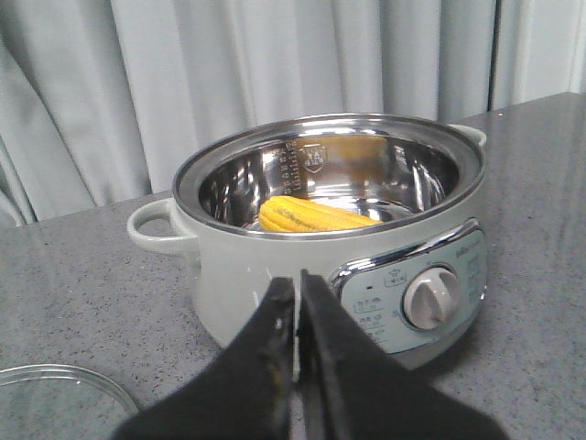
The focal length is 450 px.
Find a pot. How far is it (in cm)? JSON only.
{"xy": [407, 274], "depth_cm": 26.6}
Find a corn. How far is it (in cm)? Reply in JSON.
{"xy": [284, 213], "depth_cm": 39.8}
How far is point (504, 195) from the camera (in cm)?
57.0
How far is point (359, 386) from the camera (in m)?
0.07
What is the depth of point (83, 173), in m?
0.66
